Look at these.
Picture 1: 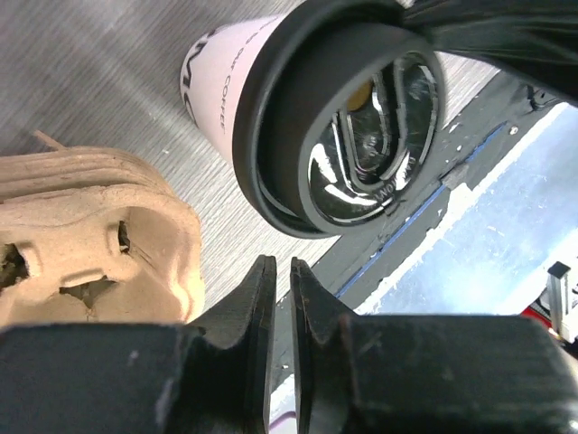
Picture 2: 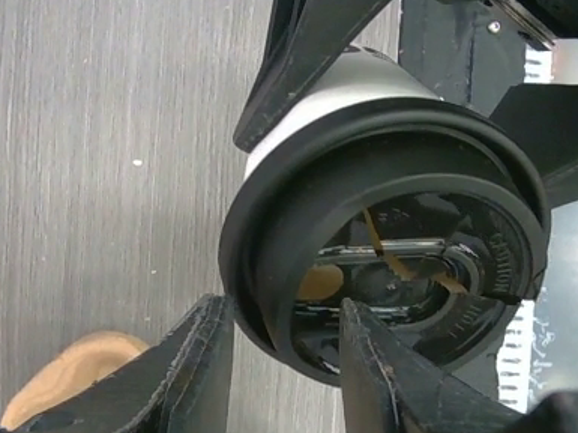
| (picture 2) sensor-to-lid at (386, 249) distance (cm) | 14.5 |
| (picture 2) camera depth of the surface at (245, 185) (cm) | 14.5 |
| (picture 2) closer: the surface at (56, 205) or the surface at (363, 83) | surface at (363, 83) |
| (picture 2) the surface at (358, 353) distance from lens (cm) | 10.6 |
